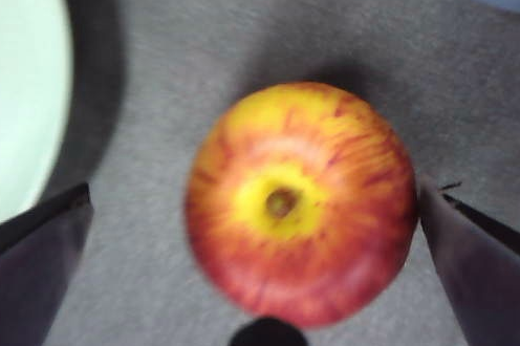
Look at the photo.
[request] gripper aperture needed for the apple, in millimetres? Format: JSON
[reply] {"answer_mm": 65}
